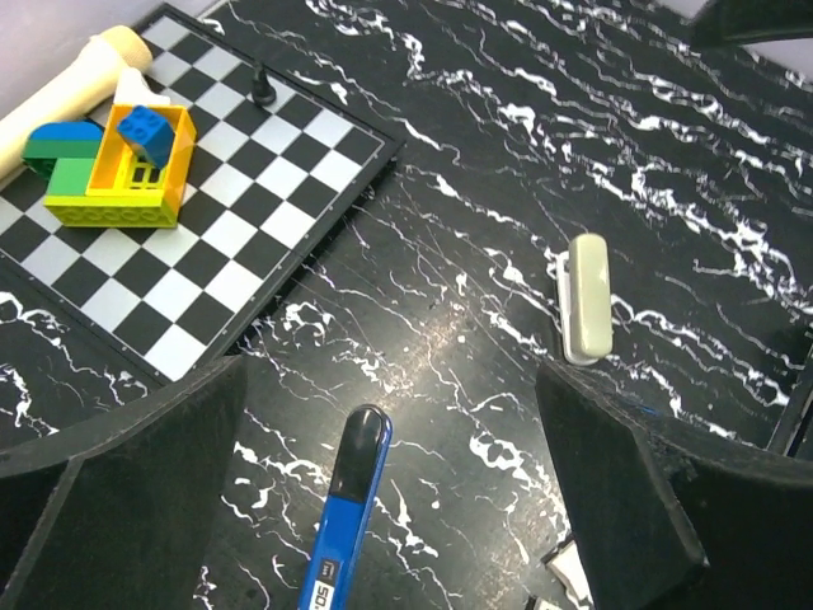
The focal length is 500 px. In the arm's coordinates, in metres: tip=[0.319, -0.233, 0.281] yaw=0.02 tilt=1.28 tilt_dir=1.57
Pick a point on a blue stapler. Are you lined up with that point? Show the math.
Blue stapler: pixel (369, 426)
Spot straight below the gripper: (376, 456)
Gap right in the picture ~ -0.006 m
Gap up in the picture ~ 0.020 m
Picture right, in the arm's axes = (cos(yaw), sin(yaw)) = (cos(0.02), sin(0.02)) = (1.000, 0.020)
Picture up, in the arm's axes = (-sin(yaw), cos(yaw)) = (-0.020, 1.000)
Move = gap right * picture right + gap up * picture up = -0.006 * (1.000, 0.020) + 0.020 * (-0.020, 1.000) = (-0.006, 0.020) m
Goal = tip + move = (0.319, -0.233) + (-0.006, 0.020) = (0.313, -0.213) m
Length of the move = sqrt((-0.006)**2 + 0.020**2) = 0.021 m
Lined up (within 0.02 m)? 0.021 >= 0.02, so no
